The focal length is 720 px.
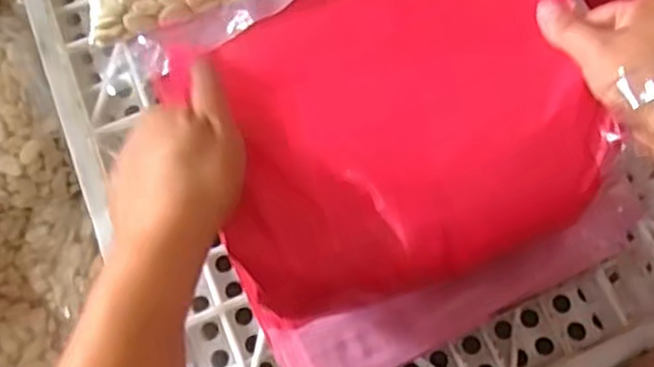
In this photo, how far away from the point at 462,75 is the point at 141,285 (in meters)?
0.208

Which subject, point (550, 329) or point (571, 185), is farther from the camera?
point (550, 329)

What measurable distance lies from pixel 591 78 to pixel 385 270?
155 mm

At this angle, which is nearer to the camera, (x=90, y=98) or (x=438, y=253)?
(x=438, y=253)

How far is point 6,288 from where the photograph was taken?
0.687 meters

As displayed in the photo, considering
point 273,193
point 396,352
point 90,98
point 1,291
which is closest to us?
point 273,193

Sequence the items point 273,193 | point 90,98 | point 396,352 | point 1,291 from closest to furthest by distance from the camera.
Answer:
1. point 273,193
2. point 396,352
3. point 90,98
4. point 1,291

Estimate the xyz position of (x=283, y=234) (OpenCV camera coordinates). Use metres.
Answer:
(-0.023, 0.027, 0.383)

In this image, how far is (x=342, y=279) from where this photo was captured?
0.389 m

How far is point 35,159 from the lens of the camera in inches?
24.63

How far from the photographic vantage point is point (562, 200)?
398mm

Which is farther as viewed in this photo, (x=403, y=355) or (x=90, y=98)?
(x=90, y=98)

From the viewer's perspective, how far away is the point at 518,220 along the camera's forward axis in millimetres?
396

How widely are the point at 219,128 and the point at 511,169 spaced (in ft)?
0.523

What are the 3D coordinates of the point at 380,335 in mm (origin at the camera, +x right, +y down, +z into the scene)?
(35, 97, 458)

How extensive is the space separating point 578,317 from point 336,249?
19.1 centimetres

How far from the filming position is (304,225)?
1.260ft

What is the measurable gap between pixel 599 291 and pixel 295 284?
0.219 m

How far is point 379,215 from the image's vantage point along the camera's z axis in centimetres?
38.6

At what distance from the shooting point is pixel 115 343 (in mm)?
296

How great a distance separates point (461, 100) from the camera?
0.397 meters

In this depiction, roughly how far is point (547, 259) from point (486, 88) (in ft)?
0.462

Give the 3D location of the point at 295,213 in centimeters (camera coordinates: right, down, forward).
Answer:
(-1.7, 1.6, 38.4)
